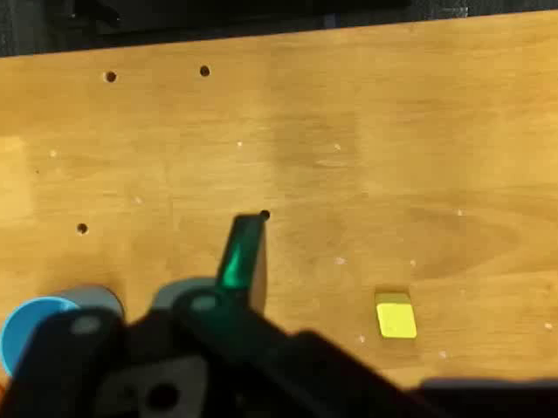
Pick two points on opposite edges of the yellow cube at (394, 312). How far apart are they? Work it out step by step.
True size: about 4.0 cm
Edges: (391, 290), (399, 337)
Size in pixels = sqrt((399 - 391)^2 + (337 - 290)^2) = 48 px
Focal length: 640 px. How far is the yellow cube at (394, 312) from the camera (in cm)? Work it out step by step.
Distance from the camera = focal length * true size / size in pixels = 640 * 4.0 / 48 = 53.3 cm
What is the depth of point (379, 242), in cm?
55.2
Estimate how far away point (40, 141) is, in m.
0.552
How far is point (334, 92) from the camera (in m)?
0.543
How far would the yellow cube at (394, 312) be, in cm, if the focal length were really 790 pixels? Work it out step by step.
Distance from the camera = focal length * true size / size in pixels = 790 * 4.0 / 48 = 65.8 cm
